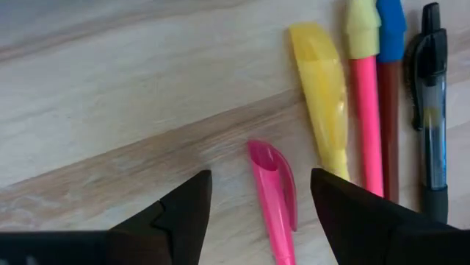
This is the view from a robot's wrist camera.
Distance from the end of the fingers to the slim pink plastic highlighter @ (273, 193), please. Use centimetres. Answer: 1.0
